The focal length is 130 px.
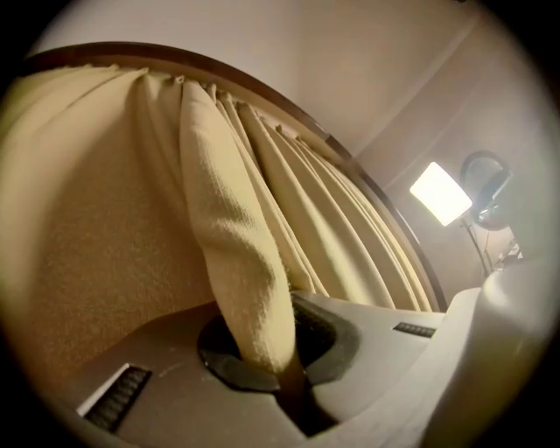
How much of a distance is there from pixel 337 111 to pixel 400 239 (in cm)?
140.1

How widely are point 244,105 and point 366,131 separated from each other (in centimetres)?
169.6

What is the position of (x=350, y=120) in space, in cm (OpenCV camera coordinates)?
(84.9, -120.2, 122.4)

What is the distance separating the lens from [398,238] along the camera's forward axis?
2.616 feet

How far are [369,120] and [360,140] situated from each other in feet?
0.997

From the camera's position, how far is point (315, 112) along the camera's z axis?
1089 mm

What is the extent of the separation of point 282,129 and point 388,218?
41.41 inches

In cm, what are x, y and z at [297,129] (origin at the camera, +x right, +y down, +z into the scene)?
(12.2, -61.7, 78.0)

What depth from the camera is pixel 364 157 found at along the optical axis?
61.74 inches

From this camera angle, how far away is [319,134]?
761 millimetres

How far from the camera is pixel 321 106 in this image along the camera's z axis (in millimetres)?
1045

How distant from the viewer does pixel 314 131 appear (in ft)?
2.418

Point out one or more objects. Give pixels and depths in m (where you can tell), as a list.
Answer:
- rail (346,155): 0.846 m
- lamp (441,192)

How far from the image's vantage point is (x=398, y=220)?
2.713ft

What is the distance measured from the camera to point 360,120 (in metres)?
1.233
